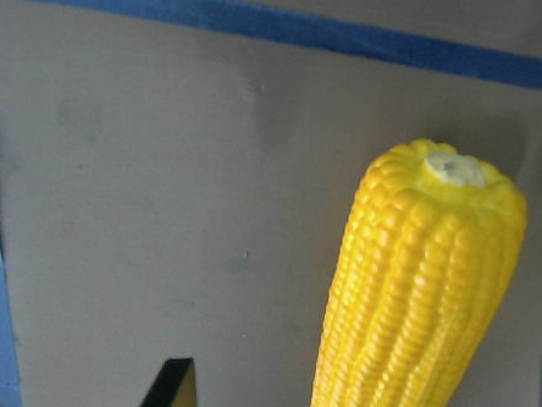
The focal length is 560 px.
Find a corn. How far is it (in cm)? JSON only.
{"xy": [433, 234], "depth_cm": 15.0}
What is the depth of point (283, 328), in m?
0.23
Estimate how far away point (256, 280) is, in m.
0.21
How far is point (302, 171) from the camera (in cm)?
18.8
